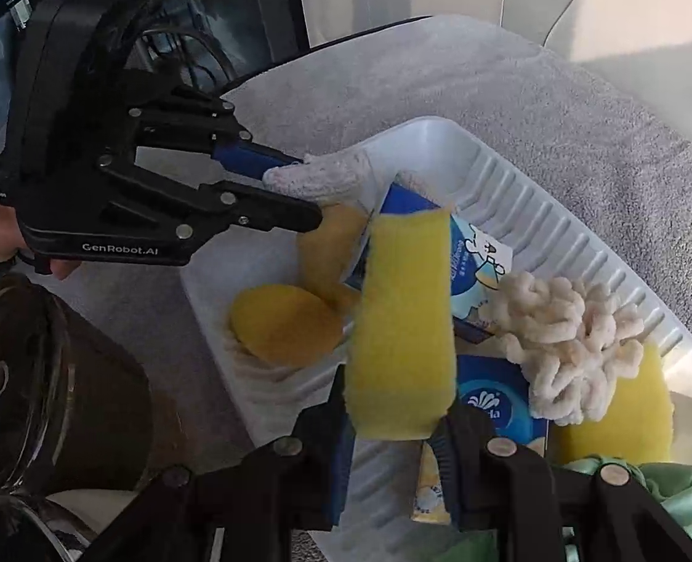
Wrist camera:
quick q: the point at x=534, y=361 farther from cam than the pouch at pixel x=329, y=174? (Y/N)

N

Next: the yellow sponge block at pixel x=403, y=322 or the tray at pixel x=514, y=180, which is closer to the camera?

The yellow sponge block

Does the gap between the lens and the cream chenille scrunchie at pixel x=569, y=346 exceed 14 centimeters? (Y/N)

N

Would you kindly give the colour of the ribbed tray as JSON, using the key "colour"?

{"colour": "white"}

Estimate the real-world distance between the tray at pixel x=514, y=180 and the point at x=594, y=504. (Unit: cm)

18.7 centimeters

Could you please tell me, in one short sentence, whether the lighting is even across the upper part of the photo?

No, the upper right is brightly lit while the upper left is much darker.

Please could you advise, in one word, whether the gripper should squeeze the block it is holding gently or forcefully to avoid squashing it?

Gently

